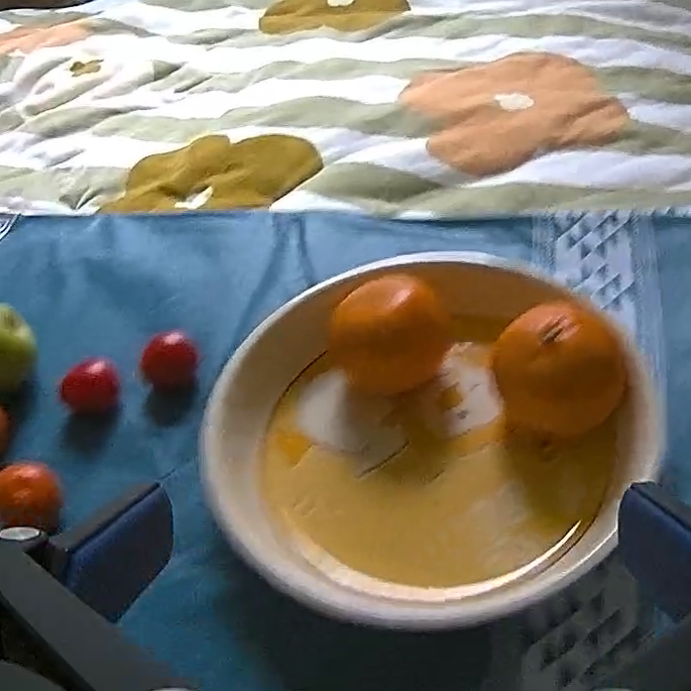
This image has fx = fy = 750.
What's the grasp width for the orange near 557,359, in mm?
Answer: Best guess: 57 mm.
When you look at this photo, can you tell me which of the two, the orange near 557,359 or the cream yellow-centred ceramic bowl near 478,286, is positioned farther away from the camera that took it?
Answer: The cream yellow-centred ceramic bowl is farther.
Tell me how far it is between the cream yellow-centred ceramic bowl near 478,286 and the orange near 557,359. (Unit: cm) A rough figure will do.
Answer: It comes to 9 cm.
